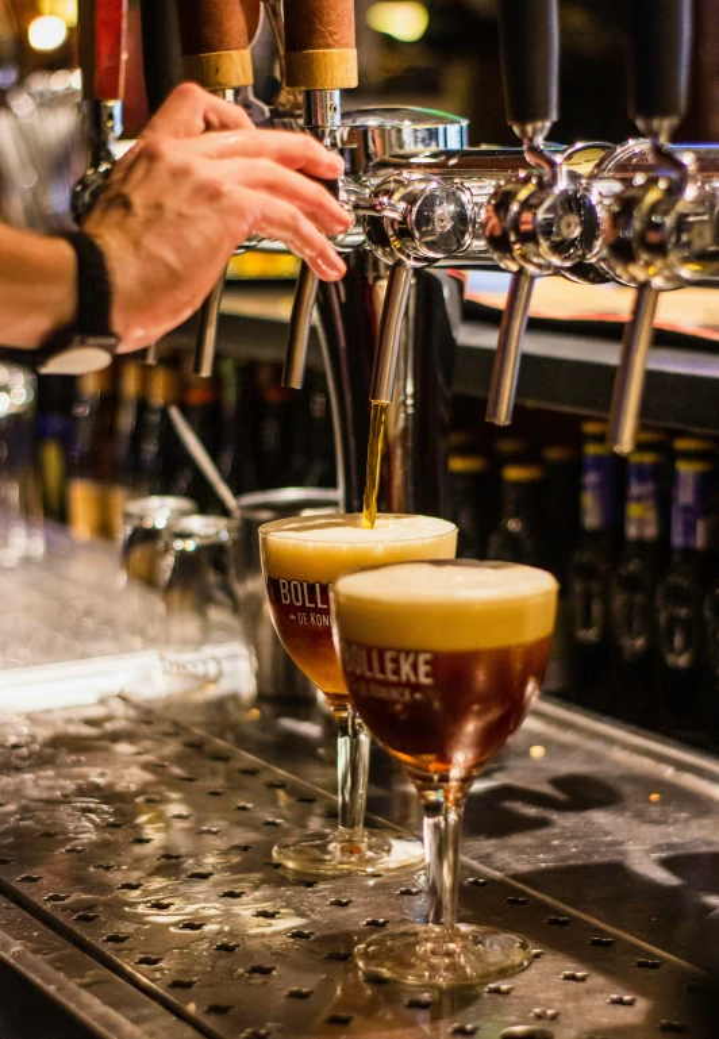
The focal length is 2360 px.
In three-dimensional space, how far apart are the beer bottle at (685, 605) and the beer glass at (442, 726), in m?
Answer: It comes to 0.663m.
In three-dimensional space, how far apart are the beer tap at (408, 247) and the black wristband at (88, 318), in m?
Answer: It comes to 0.150m.
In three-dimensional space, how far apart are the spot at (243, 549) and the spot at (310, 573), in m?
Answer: It comes to 0.428m.
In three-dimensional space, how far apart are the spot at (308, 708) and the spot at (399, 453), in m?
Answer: It comes to 0.242m.
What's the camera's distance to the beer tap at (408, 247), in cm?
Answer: The depth is 108.1cm.
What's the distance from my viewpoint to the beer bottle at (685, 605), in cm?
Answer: The beer bottle at (685, 605) sits about 166.6cm away.
